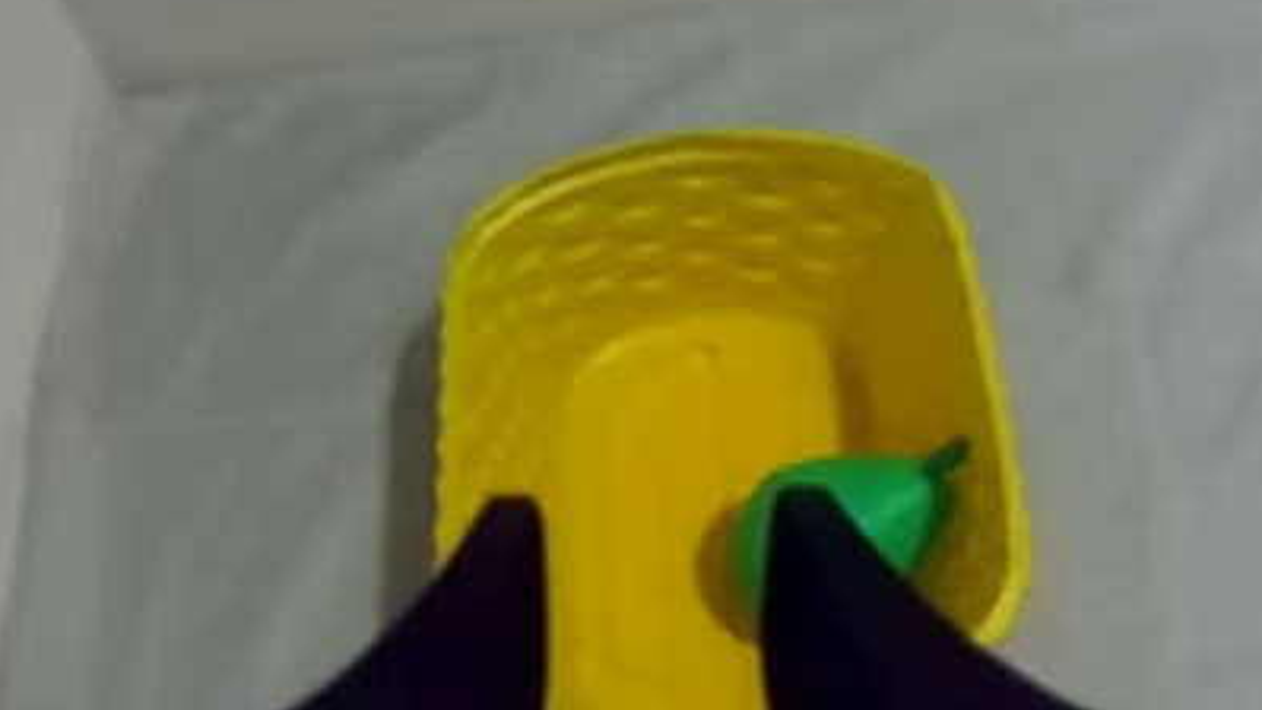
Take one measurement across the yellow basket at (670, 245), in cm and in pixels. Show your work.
Actual span ≈ 20.0 cm
Edges: (436, 500), (1007, 396)
Span in pixels = sqrt((1007 - 436)^2 + (500 - 396)^2) = 580 px
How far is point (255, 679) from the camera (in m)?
0.495
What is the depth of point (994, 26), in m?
0.640
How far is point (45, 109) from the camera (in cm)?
63.4
